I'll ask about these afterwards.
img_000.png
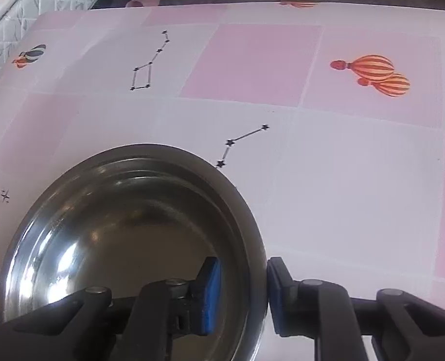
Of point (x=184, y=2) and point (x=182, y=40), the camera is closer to point (x=182, y=40).
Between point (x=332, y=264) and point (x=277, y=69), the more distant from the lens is point (x=277, y=69).
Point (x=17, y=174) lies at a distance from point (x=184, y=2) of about one hundred ten centimetres.
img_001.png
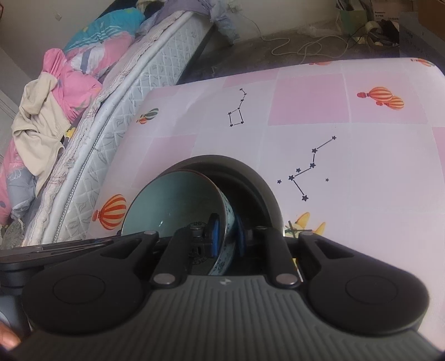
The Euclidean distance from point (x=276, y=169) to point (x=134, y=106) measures sixty-eight centimetres.
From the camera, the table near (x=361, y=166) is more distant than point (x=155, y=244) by eight centimetres.
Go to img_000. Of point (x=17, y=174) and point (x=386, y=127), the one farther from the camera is point (x=17, y=174).
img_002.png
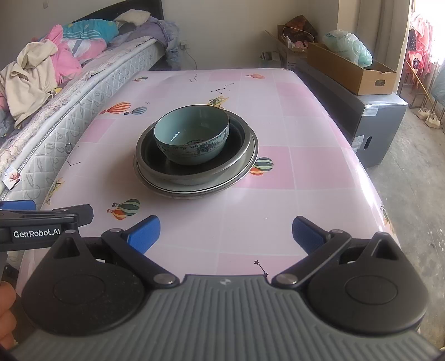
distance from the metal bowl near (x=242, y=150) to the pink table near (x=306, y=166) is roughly thirteen centimetres
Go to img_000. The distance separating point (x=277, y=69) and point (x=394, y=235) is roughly sixteen centimetres.
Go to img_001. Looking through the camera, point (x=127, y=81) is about sixty-six centimetres away.
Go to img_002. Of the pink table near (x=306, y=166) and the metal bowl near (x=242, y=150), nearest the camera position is the metal bowl.
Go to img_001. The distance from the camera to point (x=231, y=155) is twenty-five centimetres.
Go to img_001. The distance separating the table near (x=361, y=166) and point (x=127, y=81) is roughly seventy-seven centimetres.
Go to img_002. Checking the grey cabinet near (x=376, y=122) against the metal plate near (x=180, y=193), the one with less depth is the metal plate.
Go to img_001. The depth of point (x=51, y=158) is fifty-six centimetres.
